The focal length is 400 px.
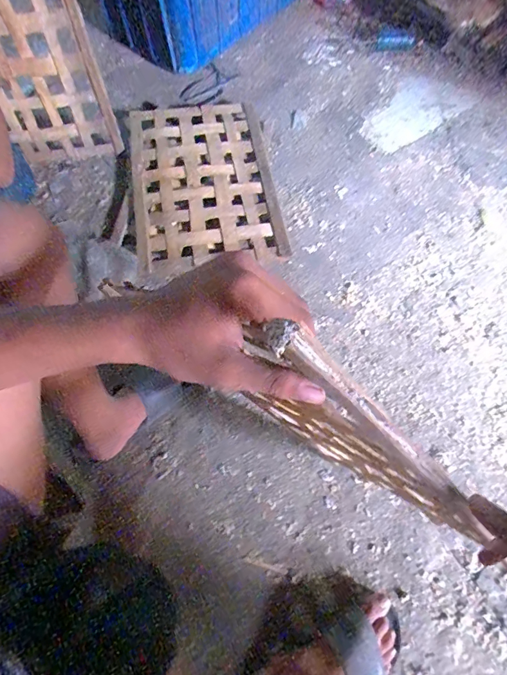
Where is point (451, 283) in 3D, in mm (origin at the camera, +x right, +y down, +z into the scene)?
(464, -126, 944)

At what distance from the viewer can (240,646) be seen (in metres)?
0.612

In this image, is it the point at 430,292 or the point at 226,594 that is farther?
the point at 430,292

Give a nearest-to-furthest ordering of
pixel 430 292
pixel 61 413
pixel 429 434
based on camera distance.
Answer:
pixel 61 413, pixel 429 434, pixel 430 292

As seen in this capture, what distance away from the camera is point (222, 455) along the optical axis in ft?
2.489

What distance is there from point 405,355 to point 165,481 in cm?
54.9

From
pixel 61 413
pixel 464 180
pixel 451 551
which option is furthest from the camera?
pixel 464 180

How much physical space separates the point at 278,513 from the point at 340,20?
5.014 feet

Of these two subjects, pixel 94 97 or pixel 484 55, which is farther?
pixel 484 55

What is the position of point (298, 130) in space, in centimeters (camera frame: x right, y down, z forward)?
(12.8, -58.3, 113.9)

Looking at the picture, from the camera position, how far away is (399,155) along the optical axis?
1.091 m

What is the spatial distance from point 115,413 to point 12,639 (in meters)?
0.378

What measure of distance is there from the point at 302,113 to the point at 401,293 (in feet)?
2.094

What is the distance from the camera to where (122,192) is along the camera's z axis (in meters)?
1.011

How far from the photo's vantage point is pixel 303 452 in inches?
30.00

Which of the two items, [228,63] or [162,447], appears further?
[228,63]

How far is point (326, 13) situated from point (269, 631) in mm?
1729

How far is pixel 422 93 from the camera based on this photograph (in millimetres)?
1200

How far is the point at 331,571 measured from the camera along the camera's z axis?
682mm

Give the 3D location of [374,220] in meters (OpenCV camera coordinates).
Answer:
(0.302, -0.293, 1.007)

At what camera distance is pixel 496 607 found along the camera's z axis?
26.23 inches

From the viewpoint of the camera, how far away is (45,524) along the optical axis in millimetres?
374

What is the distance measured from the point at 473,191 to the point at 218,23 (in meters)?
0.922
